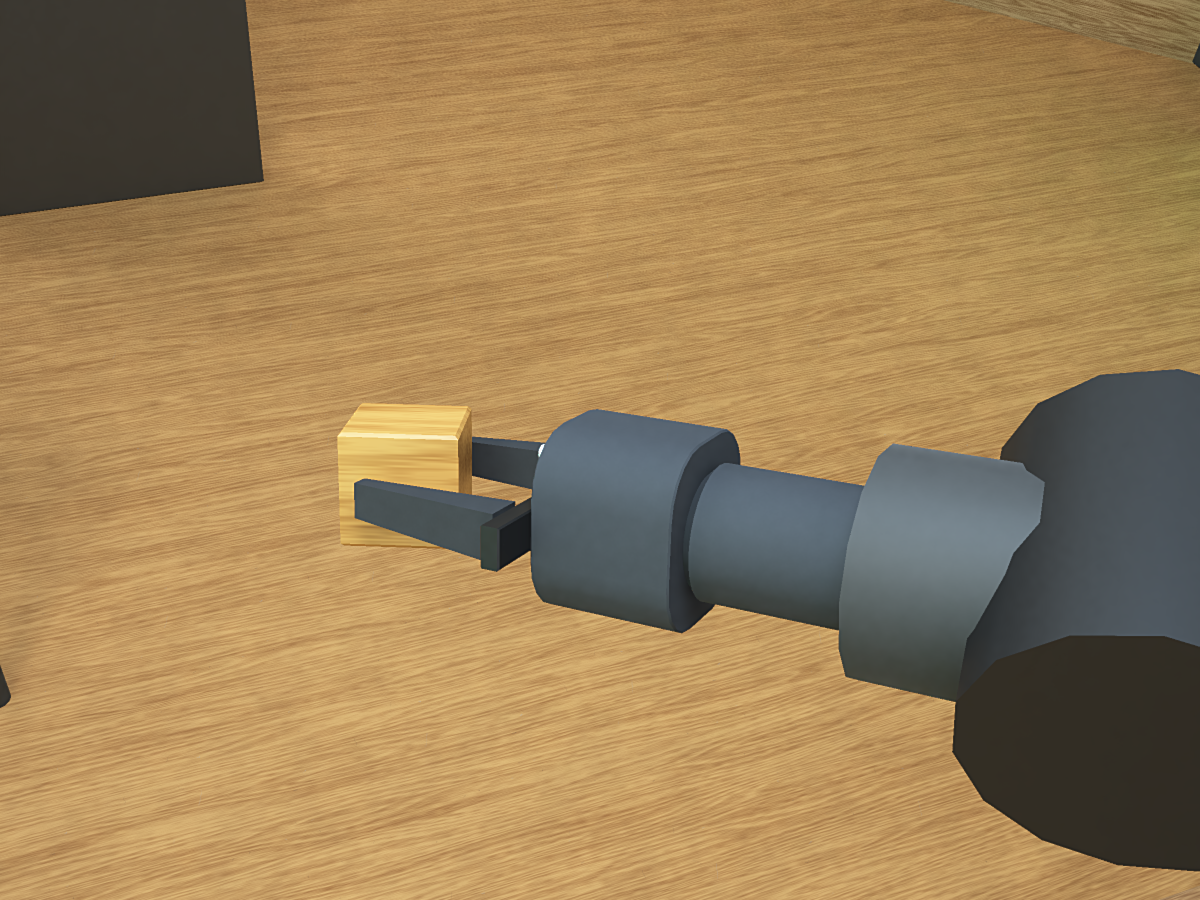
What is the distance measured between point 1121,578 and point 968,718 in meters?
0.05

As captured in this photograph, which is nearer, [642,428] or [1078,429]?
[1078,429]

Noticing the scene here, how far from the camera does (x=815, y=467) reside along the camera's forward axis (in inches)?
75.10

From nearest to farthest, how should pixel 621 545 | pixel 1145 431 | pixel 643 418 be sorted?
pixel 1145 431, pixel 621 545, pixel 643 418

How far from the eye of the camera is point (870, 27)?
2.81m

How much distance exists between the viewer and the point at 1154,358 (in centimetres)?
213.5

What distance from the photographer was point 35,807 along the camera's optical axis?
1457 mm

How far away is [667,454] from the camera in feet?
1.26

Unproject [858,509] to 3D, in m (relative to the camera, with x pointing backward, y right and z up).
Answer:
(-0.356, 0.065, -0.015)

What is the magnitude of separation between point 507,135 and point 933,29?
0.97m

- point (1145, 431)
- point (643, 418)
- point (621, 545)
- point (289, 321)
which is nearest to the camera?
point (1145, 431)

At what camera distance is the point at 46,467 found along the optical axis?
5.886ft

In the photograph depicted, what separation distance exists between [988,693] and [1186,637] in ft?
0.15

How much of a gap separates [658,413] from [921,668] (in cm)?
161.0

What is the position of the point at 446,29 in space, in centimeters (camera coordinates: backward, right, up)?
(-267.1, -29.0, 79.5)

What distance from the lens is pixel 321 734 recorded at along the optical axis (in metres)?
1.55

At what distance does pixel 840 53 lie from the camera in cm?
272.9

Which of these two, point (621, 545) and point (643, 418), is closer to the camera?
point (621, 545)

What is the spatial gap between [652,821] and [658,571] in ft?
3.86

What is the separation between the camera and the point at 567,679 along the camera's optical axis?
1.63 meters

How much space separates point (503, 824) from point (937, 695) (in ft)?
3.90

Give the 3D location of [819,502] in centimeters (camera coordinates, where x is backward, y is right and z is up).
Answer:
(-37.5, 5.8, -1.4)
